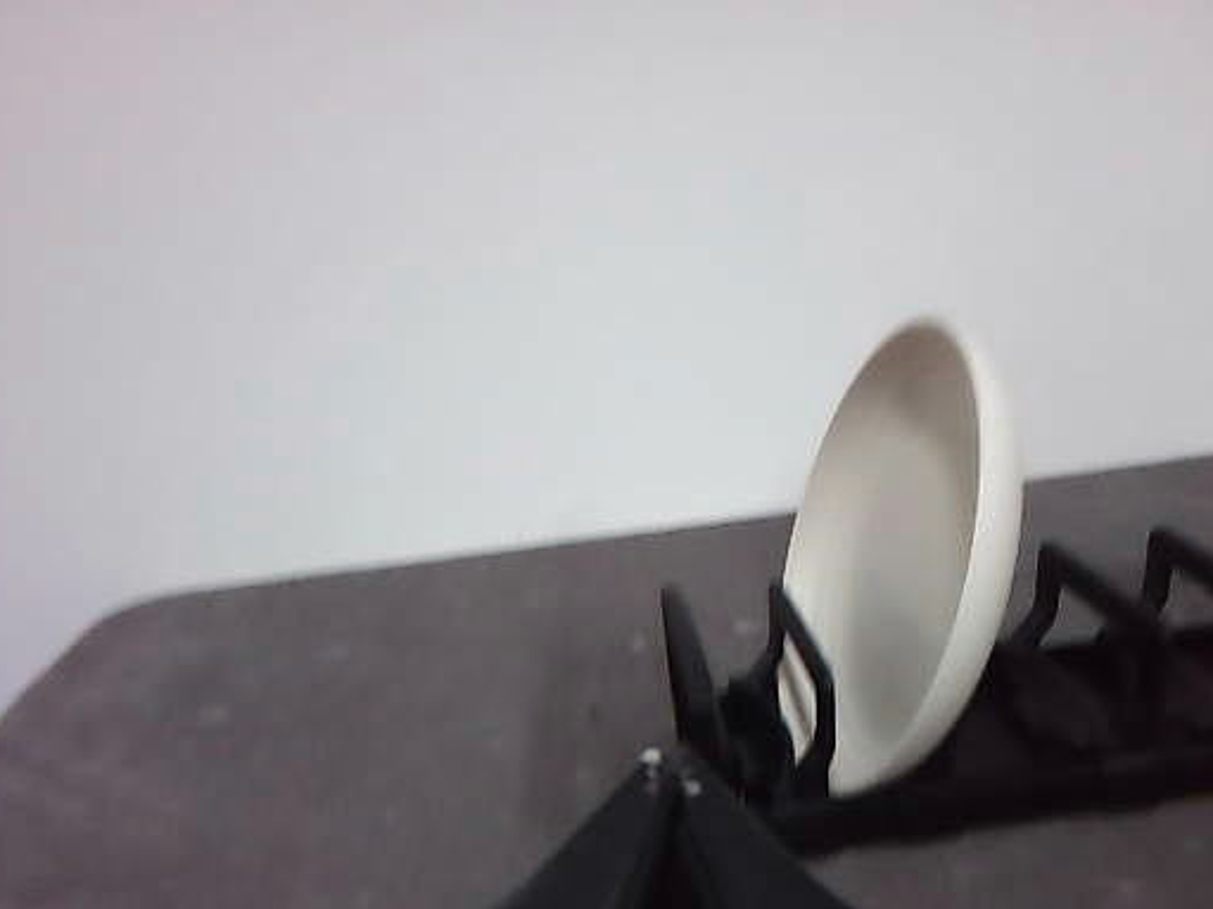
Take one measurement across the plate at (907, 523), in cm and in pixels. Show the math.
Real size ≈ 17.9 cm
Opposite edges: (849, 792), (951, 331)
Size in pixels = √((951 − 849)² + (792 − 331)²) = 472 px
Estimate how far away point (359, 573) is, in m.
0.790
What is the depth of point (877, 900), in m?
0.399
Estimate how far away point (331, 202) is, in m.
0.715
